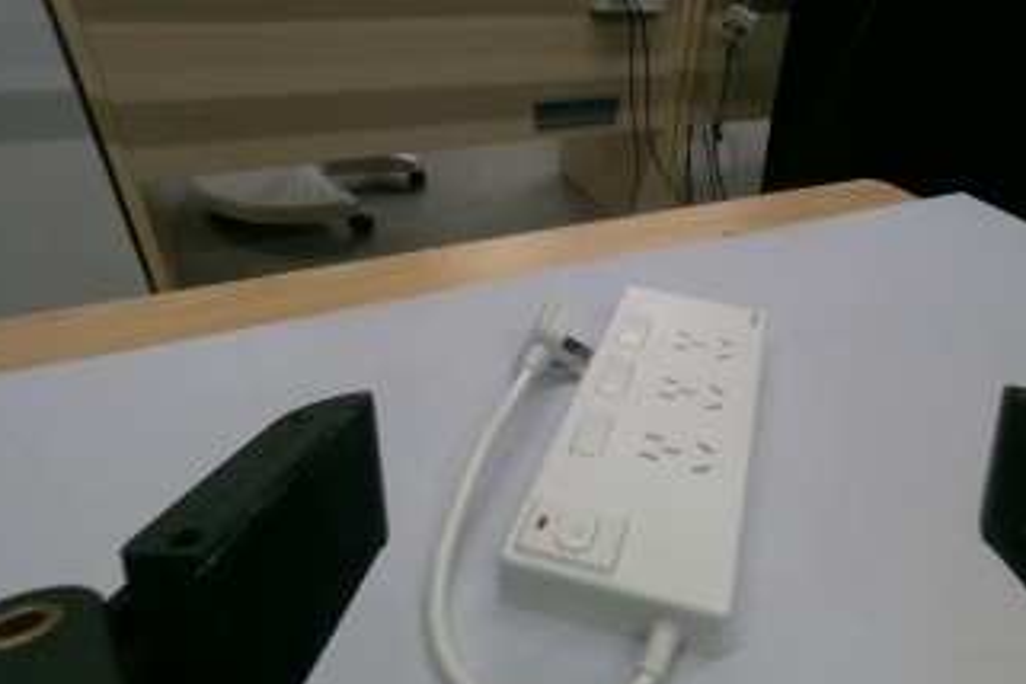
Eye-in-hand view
1. How wide does the hand have to open to take the power strip at 618,557?
About 83 mm.
